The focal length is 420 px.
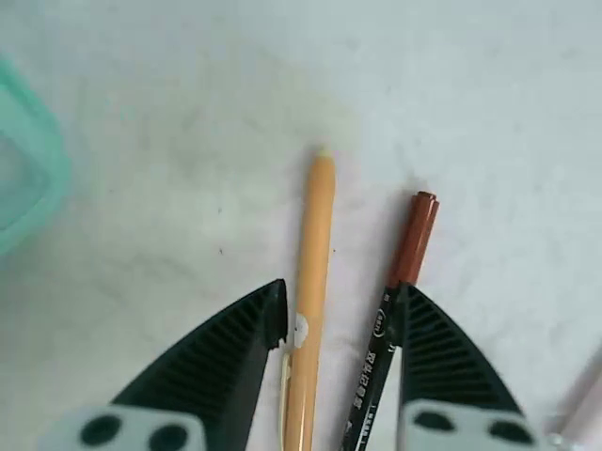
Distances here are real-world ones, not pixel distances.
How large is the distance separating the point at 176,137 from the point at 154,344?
8.2cm

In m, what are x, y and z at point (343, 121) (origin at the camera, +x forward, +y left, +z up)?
(0.169, -0.013, 0.041)

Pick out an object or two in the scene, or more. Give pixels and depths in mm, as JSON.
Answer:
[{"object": "pen", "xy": [309, 272], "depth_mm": 168}]

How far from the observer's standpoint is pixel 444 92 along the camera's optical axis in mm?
172

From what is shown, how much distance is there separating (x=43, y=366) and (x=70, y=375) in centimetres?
1.1

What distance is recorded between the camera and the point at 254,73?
165 mm

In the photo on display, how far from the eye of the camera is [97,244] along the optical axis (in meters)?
0.167

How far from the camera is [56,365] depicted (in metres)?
0.169

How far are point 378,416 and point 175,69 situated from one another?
16.2 centimetres

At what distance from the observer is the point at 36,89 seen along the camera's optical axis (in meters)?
0.160

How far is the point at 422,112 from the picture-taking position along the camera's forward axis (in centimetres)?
17.1

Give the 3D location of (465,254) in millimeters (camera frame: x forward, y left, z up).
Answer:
(177, -64, -12)

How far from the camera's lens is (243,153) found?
0.548ft

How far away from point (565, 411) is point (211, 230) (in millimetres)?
169

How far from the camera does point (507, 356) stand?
0.595 feet
